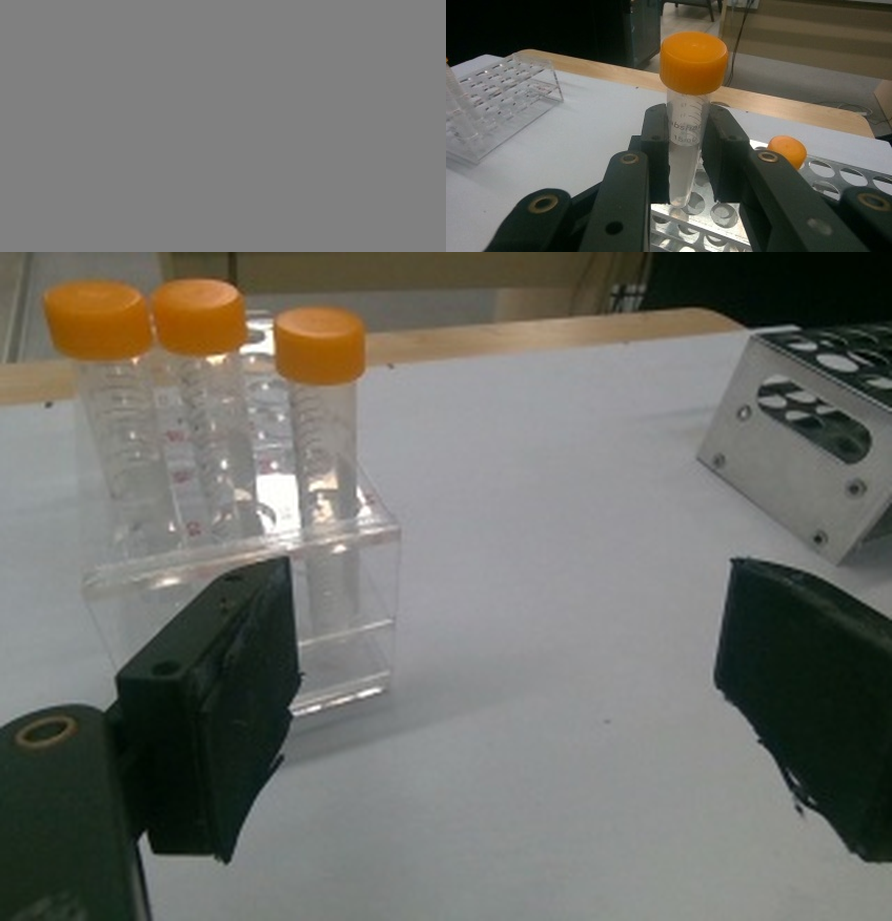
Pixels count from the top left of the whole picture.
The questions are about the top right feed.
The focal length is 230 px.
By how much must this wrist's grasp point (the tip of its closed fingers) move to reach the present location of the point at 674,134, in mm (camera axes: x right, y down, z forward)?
(-7, -4, -30)

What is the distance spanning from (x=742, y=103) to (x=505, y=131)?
1.276 feet

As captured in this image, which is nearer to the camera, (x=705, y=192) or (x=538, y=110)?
(x=705, y=192)

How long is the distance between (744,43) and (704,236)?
4.652ft

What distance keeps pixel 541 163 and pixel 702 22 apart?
3253mm

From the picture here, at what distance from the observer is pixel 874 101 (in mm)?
1680

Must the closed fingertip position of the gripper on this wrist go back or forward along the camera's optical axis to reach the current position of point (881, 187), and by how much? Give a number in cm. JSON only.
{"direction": "forward", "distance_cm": 6.7}

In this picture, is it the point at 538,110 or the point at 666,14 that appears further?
the point at 666,14

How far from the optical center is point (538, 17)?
120.5cm

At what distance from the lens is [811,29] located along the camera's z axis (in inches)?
47.52

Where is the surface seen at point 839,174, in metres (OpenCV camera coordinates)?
(0.141, 0.040, 0.187)

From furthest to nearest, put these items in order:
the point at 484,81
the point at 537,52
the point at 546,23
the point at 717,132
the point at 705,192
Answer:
the point at 546,23 → the point at 537,52 → the point at 484,81 → the point at 705,192 → the point at 717,132

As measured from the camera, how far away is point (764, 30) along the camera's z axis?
1.301 meters

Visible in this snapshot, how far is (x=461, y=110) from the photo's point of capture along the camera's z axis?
253mm

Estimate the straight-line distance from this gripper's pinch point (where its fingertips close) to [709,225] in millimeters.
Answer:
75

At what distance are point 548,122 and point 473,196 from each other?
13.3cm

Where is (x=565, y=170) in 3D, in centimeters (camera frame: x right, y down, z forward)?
(-12.5, 5.4, 27.7)

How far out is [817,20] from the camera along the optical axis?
3.844 feet

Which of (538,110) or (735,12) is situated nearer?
(538,110)

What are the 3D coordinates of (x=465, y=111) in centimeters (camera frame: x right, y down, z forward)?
(-23.1, -1.6, 25.8)

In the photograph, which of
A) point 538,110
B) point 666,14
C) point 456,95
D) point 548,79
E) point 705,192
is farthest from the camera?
point 666,14

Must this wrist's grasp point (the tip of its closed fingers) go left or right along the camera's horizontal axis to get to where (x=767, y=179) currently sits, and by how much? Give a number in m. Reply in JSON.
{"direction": "right", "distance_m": 0.018}

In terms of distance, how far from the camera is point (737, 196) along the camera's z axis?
3.22 inches

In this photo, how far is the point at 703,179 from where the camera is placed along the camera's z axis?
0.180m

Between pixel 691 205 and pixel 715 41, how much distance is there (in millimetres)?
128

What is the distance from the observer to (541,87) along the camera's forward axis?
371 millimetres

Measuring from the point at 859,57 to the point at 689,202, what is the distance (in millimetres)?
1483
